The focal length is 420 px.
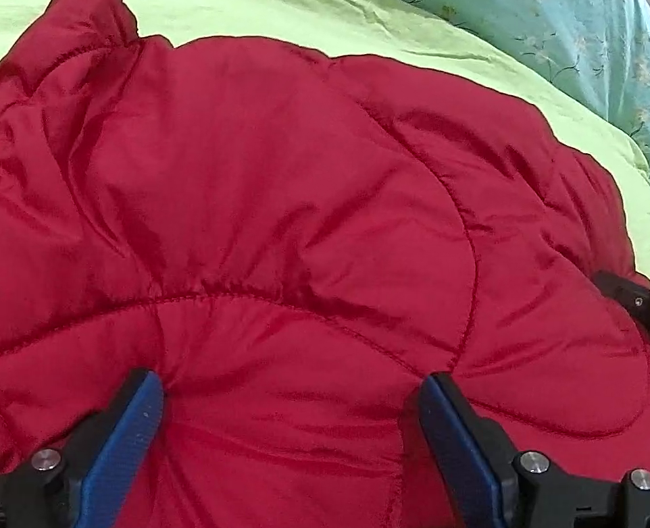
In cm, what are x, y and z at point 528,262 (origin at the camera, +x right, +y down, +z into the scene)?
(8.0, -0.1, 15.0)

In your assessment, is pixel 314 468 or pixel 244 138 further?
pixel 244 138

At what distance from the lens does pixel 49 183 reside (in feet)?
0.359

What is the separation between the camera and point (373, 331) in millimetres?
126

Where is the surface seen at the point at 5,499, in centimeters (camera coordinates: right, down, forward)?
(-5.9, 4.5, 5.2)

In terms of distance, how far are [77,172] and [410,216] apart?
0.116 m

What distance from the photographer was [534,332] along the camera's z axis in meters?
0.135

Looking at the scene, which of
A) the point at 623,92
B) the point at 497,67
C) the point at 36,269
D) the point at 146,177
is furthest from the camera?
the point at 623,92

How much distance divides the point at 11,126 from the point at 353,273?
129mm

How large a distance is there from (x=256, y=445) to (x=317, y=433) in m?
0.017

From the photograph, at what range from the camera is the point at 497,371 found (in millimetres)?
126

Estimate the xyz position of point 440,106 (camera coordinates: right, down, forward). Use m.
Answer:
(0.053, -0.071, 0.175)

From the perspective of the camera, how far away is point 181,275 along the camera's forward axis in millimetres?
120

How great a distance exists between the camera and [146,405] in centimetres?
9.4

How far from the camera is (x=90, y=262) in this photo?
0.109 m

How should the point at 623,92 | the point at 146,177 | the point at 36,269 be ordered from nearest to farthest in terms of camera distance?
the point at 36,269
the point at 146,177
the point at 623,92

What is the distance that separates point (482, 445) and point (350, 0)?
1.560ft

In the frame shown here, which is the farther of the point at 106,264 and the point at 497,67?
the point at 497,67

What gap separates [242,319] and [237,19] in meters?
0.317

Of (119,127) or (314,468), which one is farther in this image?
(119,127)

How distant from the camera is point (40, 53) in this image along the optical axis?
121 millimetres

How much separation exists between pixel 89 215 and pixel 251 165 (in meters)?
0.056

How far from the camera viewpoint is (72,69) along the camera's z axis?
125 millimetres
